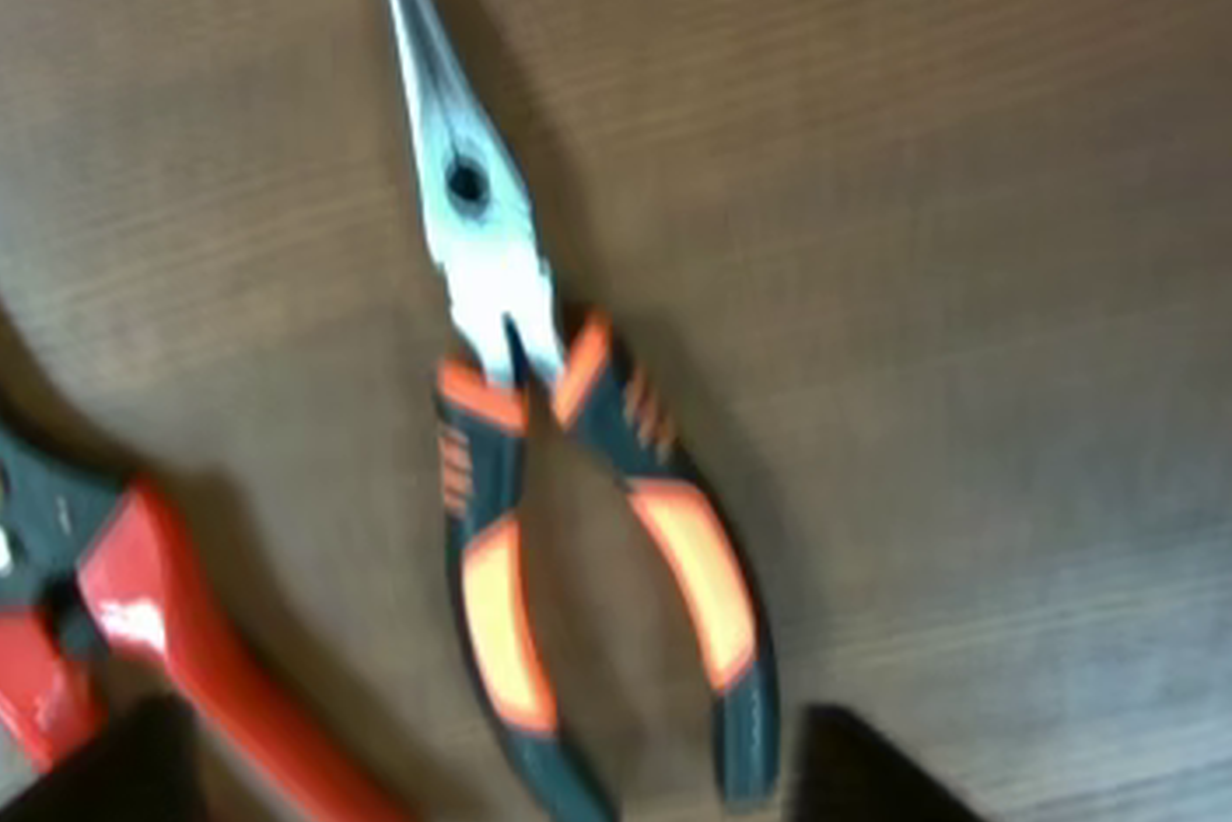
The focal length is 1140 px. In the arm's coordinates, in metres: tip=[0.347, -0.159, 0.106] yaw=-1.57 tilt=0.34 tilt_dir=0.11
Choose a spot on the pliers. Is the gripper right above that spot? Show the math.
Pliers: at (495, 624)
Spot straight below the gripper: (516, 482)
Offset right in the picture: about -0.003 m
Offset up in the picture: about -0.026 m
Picture right, in the arm's axes = (cos(yaw), sin(yaw)) = (cos(-1.57), sin(-1.57)) = (0.001, -1.000)
Picture up, in the arm's axes = (-sin(yaw), cos(yaw)) = (1.000, 0.001)
Move = offset right * picture right + offset up * picture up = -0.003 * (0.001, -1.000) + (-0.026) * (1.000, 0.001) = (-0.026, 0.003) m
New position = tip + move = (0.347, -0.159) + (-0.026, 0.003) = (0.321, -0.156) m
Length of the move = sqrt((-0.026)^2 + 0.003^2) = 0.026 m
Lined up (within 0.02 m)? 0.026 >= 0.02, so no
